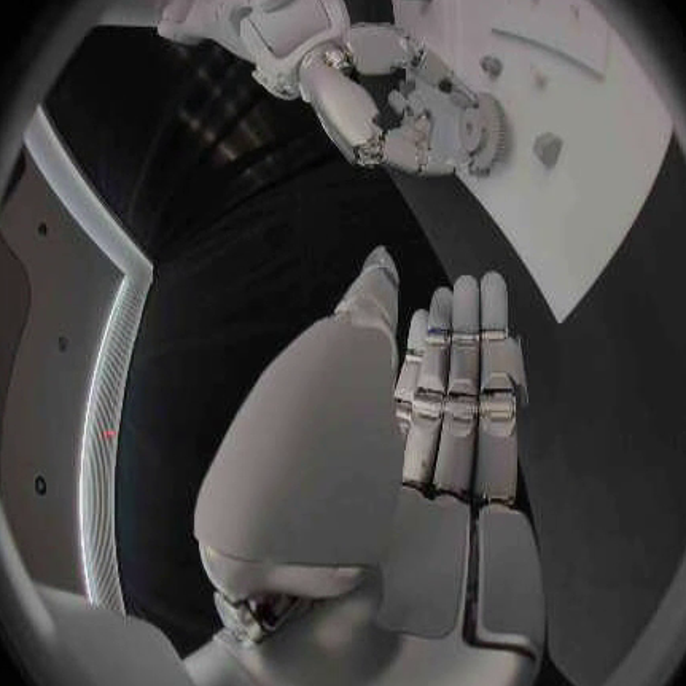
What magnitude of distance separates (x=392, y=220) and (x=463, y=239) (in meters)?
0.678

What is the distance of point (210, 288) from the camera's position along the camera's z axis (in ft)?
3.259

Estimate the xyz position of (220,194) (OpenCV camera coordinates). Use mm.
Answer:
(-817, -790, 1207)

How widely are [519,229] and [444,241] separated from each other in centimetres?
20.8

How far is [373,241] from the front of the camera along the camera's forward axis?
87.5cm

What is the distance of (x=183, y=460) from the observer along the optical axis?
67.8cm

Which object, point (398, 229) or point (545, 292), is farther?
point (398, 229)

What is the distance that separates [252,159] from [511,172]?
4.745ft

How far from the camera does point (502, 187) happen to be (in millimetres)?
174

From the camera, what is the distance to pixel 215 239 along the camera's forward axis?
1.157 meters

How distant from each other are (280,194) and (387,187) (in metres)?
0.616

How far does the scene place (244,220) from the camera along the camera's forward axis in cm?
115.0

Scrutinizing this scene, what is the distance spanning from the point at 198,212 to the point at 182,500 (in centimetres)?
140.0

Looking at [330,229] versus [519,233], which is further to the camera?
[330,229]

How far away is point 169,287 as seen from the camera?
3.643 feet

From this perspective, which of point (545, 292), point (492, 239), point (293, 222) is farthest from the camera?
point (293, 222)

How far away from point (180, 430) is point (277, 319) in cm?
55.7

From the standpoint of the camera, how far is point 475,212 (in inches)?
10.06

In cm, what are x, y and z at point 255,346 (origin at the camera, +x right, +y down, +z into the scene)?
(-33.6, 0.8, 80.3)

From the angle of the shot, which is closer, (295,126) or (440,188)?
(440,188)

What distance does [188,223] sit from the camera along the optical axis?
1.257 meters

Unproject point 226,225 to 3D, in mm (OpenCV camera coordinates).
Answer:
(-722, -588, 1183)

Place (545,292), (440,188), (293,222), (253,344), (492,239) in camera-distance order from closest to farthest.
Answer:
(545,292) < (492,239) < (440,188) < (253,344) < (293,222)
